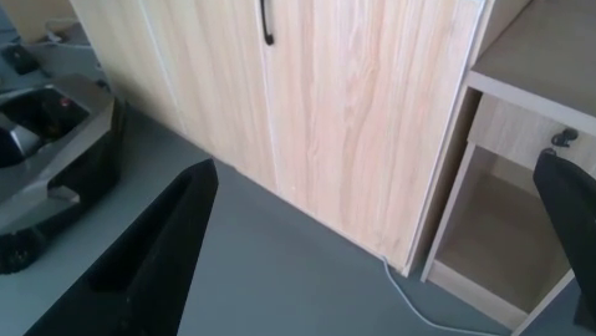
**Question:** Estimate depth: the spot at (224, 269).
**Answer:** Around 1103 millimetres

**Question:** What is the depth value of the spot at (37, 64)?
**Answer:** Around 1690 millimetres

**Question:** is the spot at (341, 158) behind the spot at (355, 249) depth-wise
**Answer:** Nope

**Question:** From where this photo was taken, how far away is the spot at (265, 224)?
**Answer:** Around 1181 millimetres

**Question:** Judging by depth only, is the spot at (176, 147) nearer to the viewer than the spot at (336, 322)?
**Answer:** Nope

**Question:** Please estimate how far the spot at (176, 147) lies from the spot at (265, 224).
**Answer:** Around 432 millimetres

